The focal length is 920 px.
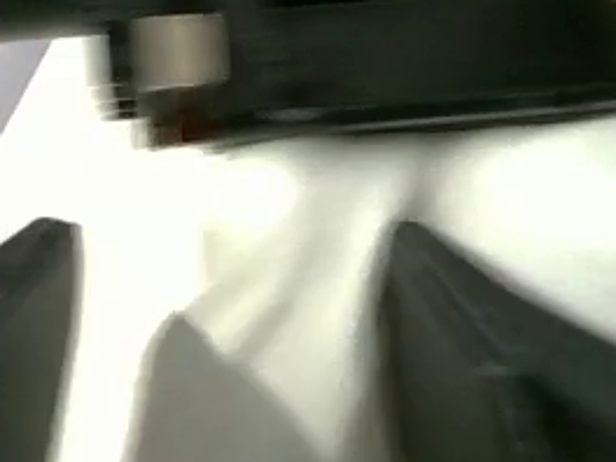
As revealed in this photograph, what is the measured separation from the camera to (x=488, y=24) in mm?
148

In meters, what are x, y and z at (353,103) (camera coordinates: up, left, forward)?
(0.020, -0.007, 0.141)

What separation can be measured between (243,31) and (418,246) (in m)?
0.038

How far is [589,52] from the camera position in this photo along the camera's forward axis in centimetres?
15.4

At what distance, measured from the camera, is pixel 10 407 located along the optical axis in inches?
4.23

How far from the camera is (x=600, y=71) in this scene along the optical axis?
0.509 feet

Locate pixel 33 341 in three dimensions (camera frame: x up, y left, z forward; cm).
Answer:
(-1.4, 3.6, 11.9)

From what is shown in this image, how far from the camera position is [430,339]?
11.6 cm

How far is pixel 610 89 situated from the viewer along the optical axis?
0.156 meters

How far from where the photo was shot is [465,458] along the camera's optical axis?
0.332 ft

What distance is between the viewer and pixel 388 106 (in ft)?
0.468

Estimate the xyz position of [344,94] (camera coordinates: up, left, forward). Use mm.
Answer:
(21, -5, 140)

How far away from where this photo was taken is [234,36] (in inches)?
4.88
